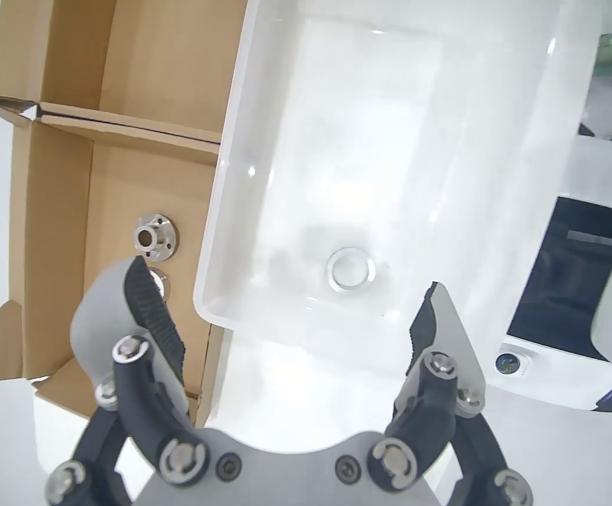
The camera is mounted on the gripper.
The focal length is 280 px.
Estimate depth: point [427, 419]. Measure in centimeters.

7.1 cm from the camera.

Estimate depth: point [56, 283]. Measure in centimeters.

31.3 cm from the camera.

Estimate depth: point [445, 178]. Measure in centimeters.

27.7 cm from the camera.

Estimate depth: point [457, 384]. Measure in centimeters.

8.1 cm from the camera.

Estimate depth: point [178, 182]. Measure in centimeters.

30.8 cm from the camera.

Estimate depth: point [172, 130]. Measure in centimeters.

23.7 cm from the camera.

